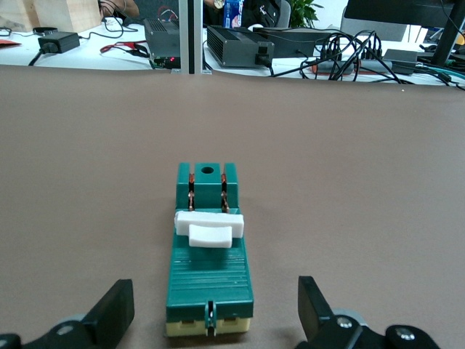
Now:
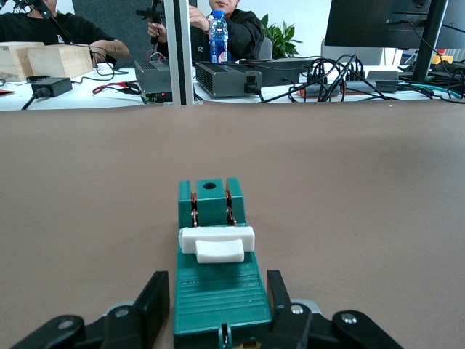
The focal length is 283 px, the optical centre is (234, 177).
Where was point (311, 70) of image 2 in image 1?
[326, 45]
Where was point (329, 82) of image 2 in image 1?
[343, 59]
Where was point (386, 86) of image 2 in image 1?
[403, 67]
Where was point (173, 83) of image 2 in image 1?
[182, 49]
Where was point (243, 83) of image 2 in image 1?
[254, 54]
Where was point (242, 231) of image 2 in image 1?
[233, 219]
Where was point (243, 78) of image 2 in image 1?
[255, 49]
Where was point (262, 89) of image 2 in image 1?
[274, 60]
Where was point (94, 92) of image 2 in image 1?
[102, 51]
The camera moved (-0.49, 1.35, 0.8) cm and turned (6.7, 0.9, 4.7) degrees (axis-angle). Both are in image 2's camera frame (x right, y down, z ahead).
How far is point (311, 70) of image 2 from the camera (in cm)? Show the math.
In image 1: (326, 45)
Lens distortion: small
Corrected for the turn = (326, 45) rotated by (-6.7, -0.9, -4.7) degrees = (308, 77)
Parallax in y = 77 - 70 = 7 px, too small to triangulate
Depth by eye: about 68.9 cm
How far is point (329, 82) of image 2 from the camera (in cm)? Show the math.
In image 1: (343, 59)
Lens distortion: small
Corrected for the turn = (343, 59) rotated by (-6.7, -0.9, -4.7) degrees = (325, 89)
Parallax in y = 89 - 82 = 7 px, too small to triangulate
Depth by eye: about 68.9 cm
